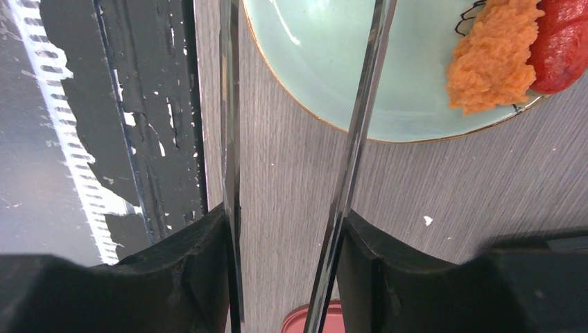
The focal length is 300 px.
fingertips → the red sausage located at (x=558, y=59): 15 cm
range to the plate located at (x=309, y=32) from gripper tips: 11 cm
